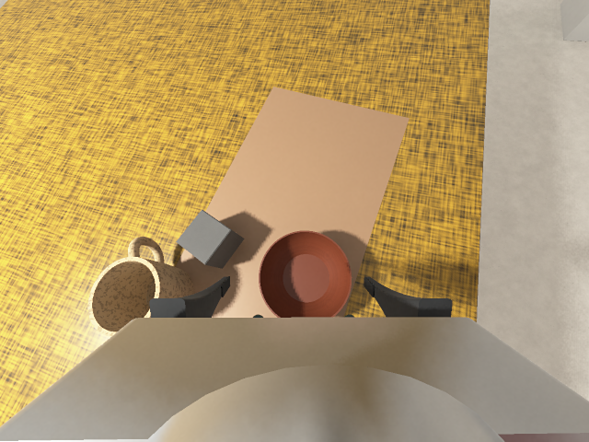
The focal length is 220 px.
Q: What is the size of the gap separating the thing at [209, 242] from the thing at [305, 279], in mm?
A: 45
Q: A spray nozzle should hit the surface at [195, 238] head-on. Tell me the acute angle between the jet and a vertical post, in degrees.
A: 0
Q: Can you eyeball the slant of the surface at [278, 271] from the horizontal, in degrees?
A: 49
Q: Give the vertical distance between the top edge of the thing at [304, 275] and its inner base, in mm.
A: 34
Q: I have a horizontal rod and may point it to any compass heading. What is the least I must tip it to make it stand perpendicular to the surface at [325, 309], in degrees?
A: 31
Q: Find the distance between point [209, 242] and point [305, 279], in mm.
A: 117
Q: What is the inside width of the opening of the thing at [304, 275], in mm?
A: 94
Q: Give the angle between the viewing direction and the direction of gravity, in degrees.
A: 19
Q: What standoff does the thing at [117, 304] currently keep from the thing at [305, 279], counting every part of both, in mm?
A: 89
